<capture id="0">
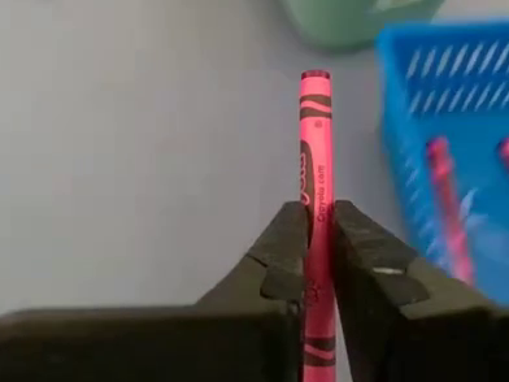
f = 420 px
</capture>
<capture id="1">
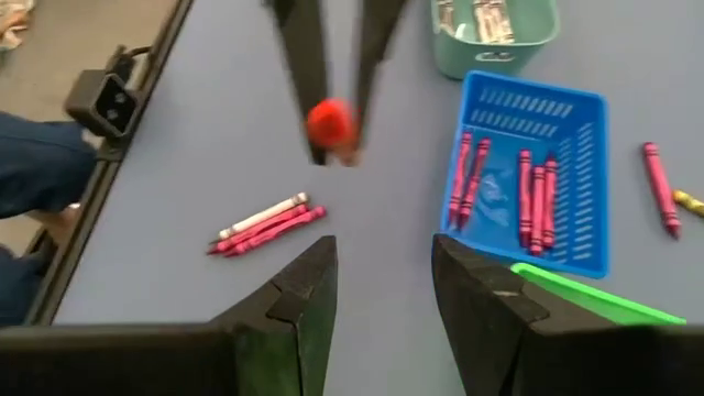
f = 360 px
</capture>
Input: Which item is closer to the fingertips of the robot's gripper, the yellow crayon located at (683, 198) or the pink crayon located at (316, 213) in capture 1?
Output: The pink crayon
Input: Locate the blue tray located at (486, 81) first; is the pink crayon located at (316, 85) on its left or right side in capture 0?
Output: Left
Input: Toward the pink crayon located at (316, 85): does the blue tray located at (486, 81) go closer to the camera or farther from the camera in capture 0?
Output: Closer
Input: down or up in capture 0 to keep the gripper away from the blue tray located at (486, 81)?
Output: Down
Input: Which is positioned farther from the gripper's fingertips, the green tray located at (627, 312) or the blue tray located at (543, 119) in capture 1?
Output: The blue tray
